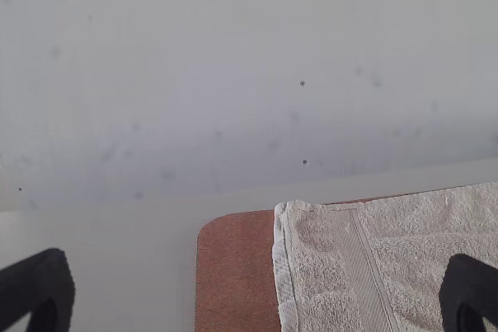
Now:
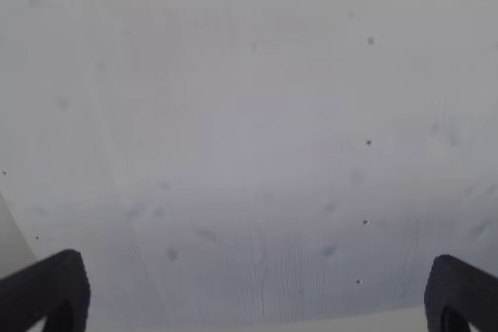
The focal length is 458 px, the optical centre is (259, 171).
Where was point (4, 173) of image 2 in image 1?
out of view
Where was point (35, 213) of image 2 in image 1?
[19, 161]
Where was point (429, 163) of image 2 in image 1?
[356, 105]
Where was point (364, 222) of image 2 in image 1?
[304, 161]
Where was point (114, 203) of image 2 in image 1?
[89, 145]
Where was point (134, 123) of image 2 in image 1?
[111, 70]
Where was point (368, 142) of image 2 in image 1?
[302, 83]
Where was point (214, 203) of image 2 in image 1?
[174, 143]
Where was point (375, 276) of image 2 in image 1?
hidden
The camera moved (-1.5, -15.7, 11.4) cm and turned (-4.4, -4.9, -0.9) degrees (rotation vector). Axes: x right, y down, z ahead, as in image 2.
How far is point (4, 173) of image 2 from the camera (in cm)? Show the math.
In image 1: out of view, so can't triangulate
Depth ≈ 63.5 cm
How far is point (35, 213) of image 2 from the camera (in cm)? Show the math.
In image 1: (19, 161)
Lens distortion: too large to triangulate
Depth ≈ 68.5 cm
